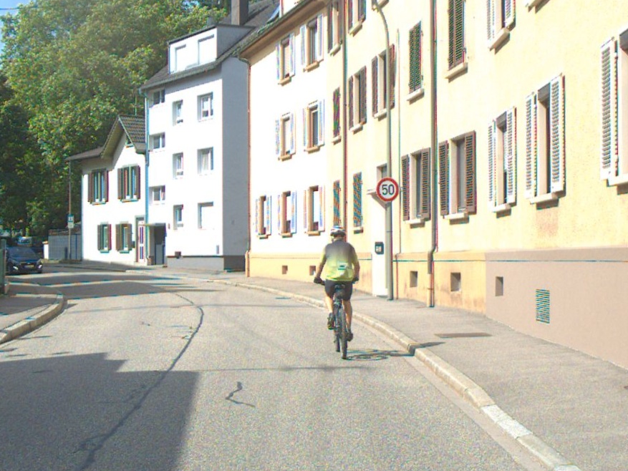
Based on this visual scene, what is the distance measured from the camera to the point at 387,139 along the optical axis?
1217 inches

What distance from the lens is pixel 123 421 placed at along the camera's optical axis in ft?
34.0

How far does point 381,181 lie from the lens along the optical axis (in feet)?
95.2

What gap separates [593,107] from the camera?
47.1 feet

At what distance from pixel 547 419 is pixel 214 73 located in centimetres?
5292

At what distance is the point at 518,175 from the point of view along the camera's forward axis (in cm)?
1923

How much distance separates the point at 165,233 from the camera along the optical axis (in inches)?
2613

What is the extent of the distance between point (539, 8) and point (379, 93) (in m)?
14.1

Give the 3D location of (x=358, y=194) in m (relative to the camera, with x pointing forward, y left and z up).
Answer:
(34.18, -1.31, 1.17)

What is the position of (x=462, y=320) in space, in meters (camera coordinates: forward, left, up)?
(21.87, -2.81, -1.52)

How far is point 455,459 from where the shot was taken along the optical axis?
338 inches

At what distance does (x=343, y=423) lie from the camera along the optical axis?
10.3m

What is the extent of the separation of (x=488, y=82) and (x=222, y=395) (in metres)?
11.7

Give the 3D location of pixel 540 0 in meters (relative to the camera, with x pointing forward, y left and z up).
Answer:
(17.03, -3.32, 3.28)

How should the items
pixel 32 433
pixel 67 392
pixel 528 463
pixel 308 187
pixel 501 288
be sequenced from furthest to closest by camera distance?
pixel 308 187
pixel 501 288
pixel 67 392
pixel 32 433
pixel 528 463

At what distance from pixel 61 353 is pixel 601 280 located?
8609 mm

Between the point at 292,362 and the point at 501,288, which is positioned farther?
the point at 501,288

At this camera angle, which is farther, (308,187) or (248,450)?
(308,187)

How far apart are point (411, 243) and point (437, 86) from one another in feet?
13.7

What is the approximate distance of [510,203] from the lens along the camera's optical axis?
64.3 ft

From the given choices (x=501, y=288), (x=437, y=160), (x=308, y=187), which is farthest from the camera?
(x=308, y=187)

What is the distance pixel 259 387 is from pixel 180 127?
175 ft
